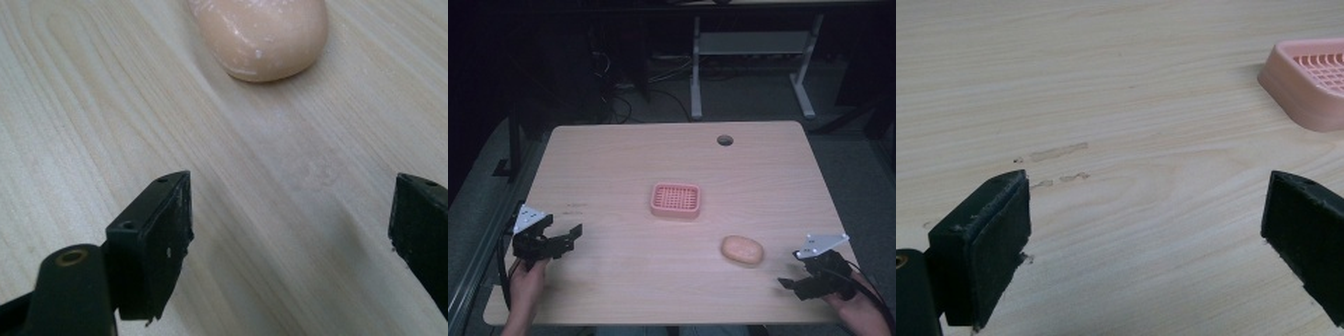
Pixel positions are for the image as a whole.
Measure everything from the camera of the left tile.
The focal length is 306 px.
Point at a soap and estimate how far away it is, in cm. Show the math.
Position in the image: (263, 34)
Edge pixels: (206, 41), (325, 41)
Apparent span = 325 − 206 = 119 px
True span ≈ 5.1 cm
Depth = focal length × true span / apparent span = 306 × 5.1 / 119 = 13.1 cm
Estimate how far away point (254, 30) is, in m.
0.120
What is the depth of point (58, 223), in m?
0.119
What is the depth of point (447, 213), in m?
0.071
